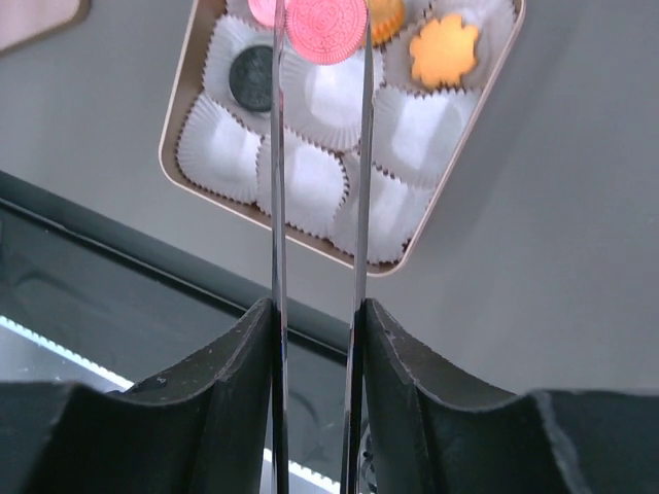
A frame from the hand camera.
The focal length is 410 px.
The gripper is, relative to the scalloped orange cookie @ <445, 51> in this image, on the left.
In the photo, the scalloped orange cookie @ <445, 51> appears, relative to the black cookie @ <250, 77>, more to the right.
